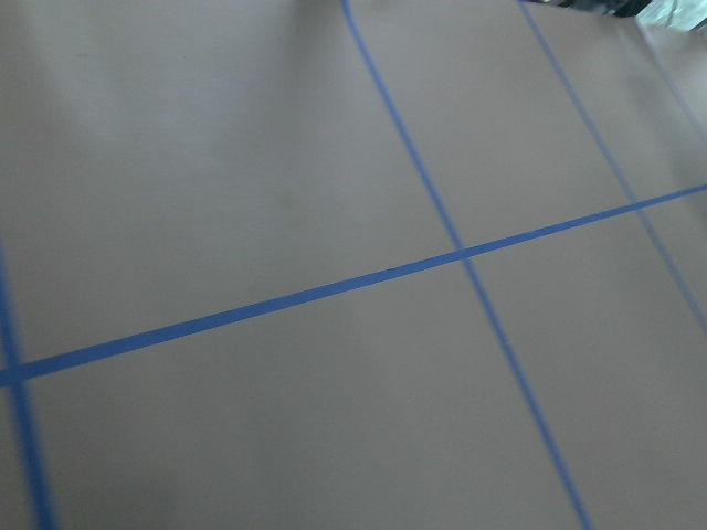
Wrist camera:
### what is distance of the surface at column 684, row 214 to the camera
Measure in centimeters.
83.7 centimeters

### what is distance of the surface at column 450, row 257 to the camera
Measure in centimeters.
53.0 centimeters

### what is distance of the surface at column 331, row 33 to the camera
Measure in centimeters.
58.5 centimeters

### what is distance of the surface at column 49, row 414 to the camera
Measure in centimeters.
30.7 centimeters

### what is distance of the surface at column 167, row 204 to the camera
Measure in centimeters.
40.0 centimeters

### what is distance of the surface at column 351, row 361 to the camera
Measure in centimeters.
42.3 centimeters

